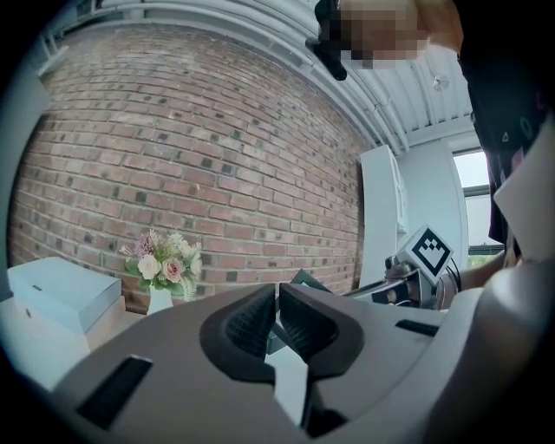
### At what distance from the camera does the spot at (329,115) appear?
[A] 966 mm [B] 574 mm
A

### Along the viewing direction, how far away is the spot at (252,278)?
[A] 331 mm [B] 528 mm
B

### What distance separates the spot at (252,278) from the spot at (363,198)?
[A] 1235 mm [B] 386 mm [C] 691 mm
A

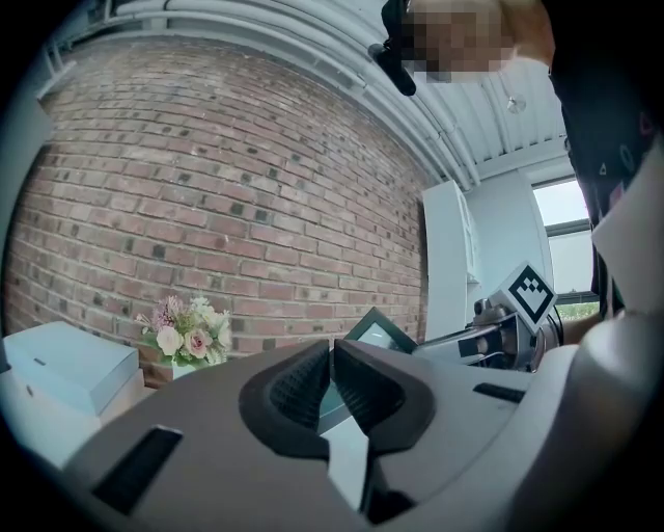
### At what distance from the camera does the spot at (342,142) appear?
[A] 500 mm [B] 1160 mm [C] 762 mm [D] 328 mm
C

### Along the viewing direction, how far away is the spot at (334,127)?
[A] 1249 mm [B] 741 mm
B

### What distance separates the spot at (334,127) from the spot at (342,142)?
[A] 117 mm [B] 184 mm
A

